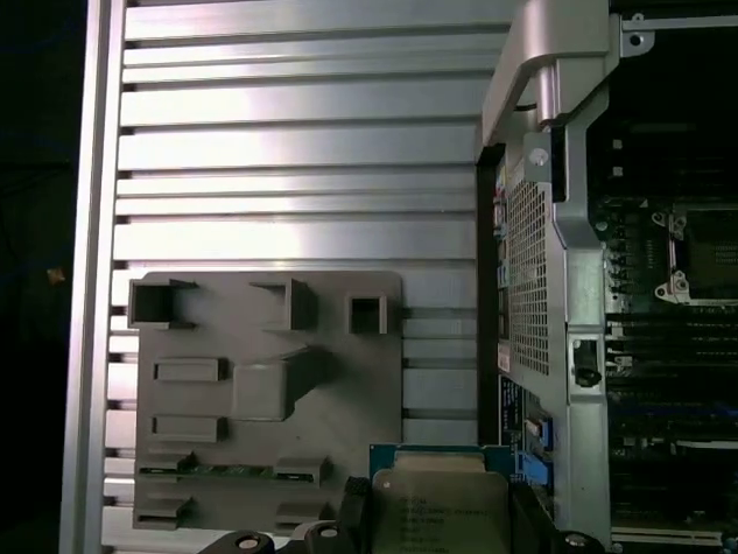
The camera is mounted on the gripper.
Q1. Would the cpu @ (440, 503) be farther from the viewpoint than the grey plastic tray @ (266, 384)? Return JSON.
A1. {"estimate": false}

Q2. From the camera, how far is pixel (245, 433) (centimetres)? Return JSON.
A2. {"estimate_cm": 36.6}

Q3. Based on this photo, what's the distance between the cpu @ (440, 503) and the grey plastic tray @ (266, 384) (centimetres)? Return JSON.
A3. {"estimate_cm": 12.9}

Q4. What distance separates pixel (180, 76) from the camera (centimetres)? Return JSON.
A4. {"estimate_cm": 40.4}

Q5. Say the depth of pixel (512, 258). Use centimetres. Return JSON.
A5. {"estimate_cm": 29.8}

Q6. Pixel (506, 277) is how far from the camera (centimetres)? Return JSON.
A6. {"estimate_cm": 31.9}

